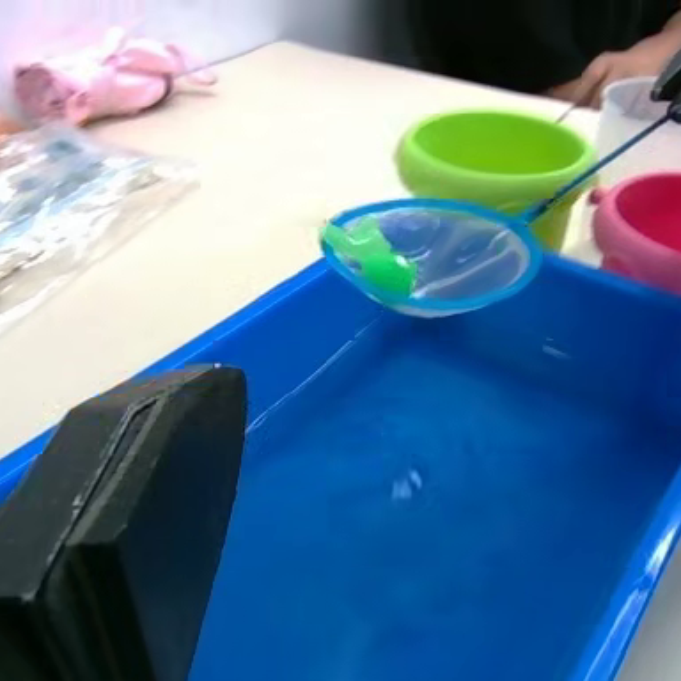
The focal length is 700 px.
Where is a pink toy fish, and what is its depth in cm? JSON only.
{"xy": [117, 78], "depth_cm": 62.3}
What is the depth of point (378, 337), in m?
0.355
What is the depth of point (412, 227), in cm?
27.8
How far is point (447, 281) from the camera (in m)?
0.266
